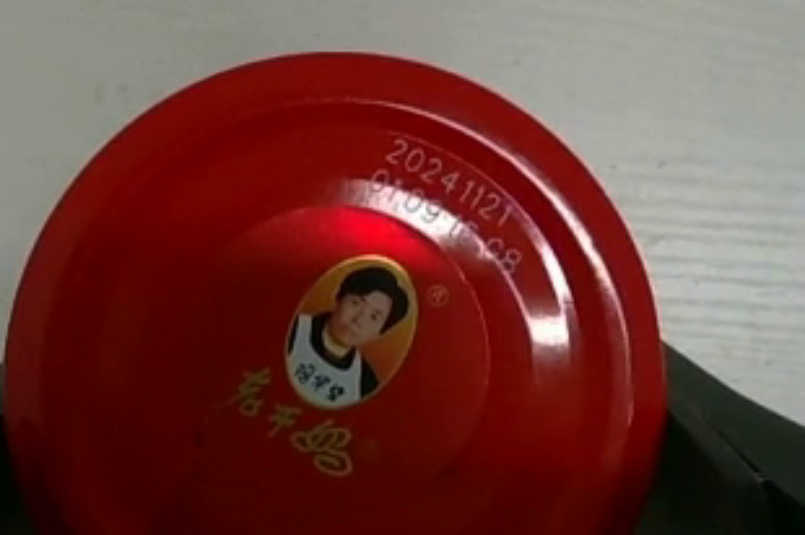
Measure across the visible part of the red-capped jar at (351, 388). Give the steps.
Real size ≈ 6.5 cm
Endpoints: (6, 388), (663, 388)
Size in the image = 663 - 6 = 657 px
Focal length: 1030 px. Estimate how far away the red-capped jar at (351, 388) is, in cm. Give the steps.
Depth = focal length × real size / size in the image = 1030 × 6.5 / 657 = 10.2 cm
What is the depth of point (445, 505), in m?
0.10
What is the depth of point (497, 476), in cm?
9.8
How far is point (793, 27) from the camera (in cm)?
24.8
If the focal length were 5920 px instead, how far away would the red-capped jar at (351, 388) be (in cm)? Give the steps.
Depth = focal length × real size / size in the image = 5920 × 6.5 / 657 = 58.6 cm
